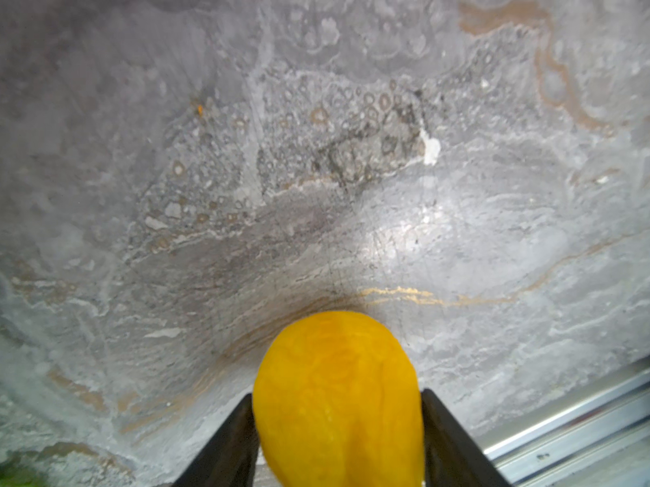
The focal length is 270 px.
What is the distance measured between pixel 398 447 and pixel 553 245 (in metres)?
0.100

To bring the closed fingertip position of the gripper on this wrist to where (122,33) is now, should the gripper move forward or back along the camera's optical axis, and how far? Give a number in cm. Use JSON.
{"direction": "back", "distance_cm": 1.8}

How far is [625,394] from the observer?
0.480 feet

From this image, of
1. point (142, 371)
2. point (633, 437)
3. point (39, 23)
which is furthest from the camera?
point (633, 437)

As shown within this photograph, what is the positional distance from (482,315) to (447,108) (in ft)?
0.267

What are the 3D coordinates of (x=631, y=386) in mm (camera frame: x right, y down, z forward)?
(176, 76, 145)

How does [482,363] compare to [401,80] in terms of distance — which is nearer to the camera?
[401,80]

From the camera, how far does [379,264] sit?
10.3cm

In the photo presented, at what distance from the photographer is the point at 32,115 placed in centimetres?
7.7

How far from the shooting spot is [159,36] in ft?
0.247

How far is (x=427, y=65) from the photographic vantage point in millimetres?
84

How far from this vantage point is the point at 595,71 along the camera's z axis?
9.0 centimetres

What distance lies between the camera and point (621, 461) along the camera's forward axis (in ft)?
0.547

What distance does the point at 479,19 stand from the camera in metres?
0.082

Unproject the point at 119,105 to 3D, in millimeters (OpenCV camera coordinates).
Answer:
(-56, -35, 79)

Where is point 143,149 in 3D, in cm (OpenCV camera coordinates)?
(-5.2, -2.5, 8.3)

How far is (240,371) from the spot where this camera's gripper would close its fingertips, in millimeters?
41

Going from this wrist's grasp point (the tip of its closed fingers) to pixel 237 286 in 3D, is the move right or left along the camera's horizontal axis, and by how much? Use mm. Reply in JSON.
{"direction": "left", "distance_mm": 35}

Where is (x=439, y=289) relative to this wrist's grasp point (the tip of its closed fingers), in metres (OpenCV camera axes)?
(0.043, -0.035, 0.017)

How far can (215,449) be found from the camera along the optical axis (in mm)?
69

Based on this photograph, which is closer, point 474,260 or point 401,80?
point 401,80

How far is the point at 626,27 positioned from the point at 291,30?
11.0 cm

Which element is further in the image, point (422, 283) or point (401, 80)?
point (422, 283)

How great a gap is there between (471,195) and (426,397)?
0.223ft

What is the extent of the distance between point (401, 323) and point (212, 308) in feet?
0.243

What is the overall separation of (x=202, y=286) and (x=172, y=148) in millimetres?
42

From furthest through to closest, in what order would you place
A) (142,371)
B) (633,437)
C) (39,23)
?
(633,437) → (142,371) → (39,23)
